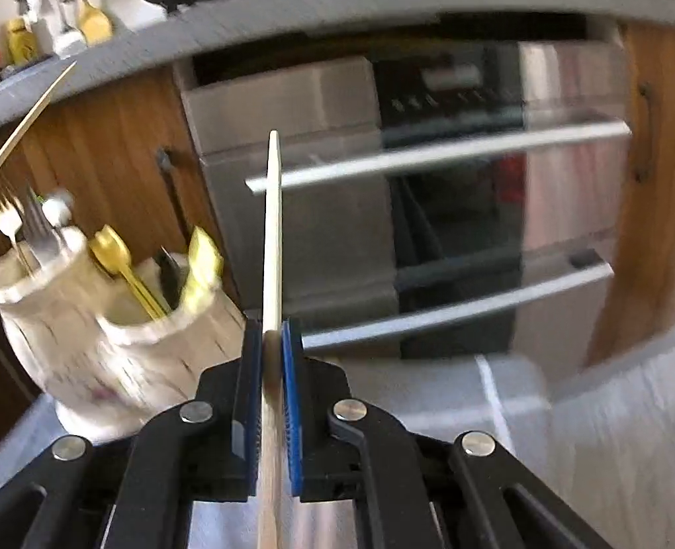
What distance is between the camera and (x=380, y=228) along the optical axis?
1.618 ft

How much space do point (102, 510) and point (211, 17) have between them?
390 mm

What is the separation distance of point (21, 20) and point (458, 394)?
1.160 metres

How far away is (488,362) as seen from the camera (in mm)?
301

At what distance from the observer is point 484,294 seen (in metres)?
0.569

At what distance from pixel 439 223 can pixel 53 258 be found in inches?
16.71

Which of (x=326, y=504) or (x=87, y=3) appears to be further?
(x=87, y=3)

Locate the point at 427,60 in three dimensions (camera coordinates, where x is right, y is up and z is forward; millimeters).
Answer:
(107, 227, 393)

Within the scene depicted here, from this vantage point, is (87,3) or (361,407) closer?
(361,407)

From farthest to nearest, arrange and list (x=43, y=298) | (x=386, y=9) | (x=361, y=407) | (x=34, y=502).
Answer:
(x=386, y=9), (x=43, y=298), (x=361, y=407), (x=34, y=502)

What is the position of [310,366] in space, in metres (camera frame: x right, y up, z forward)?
(-0.006, -0.023, 0.100)

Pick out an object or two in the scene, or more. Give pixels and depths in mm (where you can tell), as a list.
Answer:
- holder (114, 350): 213 mm
- steel oven (439, 171)
- grey checked cloth (449, 402): 278 mm

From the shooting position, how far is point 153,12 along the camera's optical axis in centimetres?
74.0

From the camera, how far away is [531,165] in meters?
0.472

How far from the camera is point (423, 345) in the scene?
59.6 centimetres

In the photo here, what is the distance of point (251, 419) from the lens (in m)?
0.079

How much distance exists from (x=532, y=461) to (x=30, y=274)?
371mm

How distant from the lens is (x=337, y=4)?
0.324 metres
